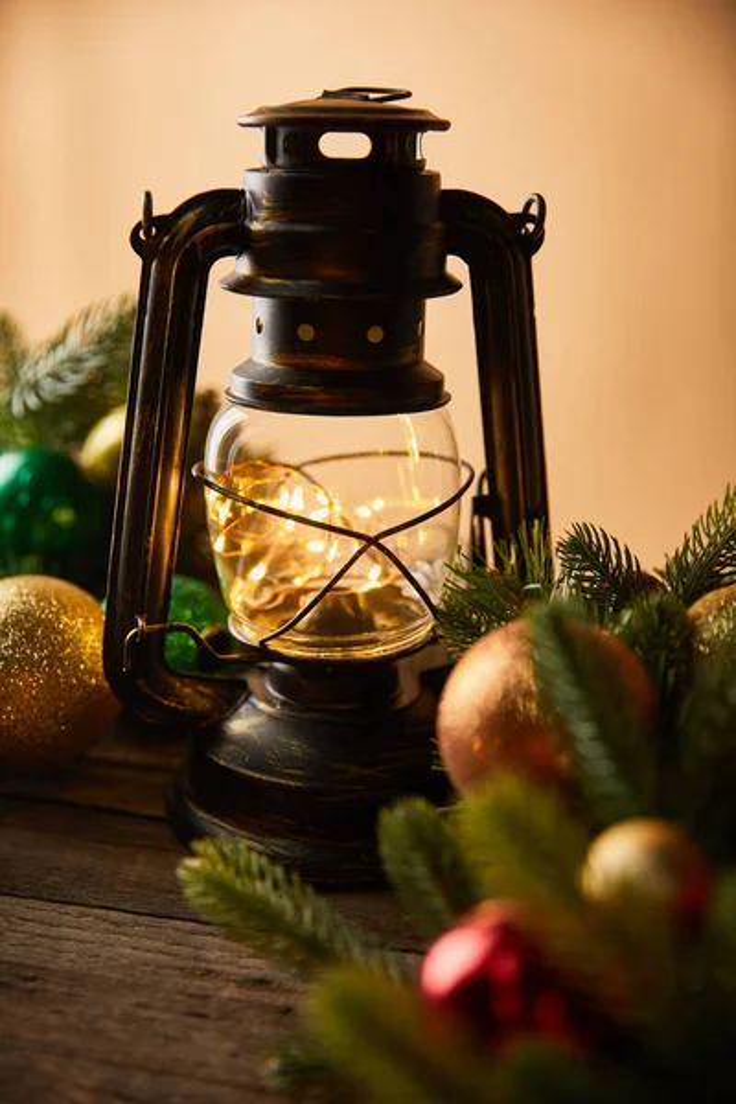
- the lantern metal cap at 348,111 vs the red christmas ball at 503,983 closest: the red christmas ball
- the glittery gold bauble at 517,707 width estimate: 0.057 m
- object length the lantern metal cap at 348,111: 0.061 m
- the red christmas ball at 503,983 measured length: 0.042 m
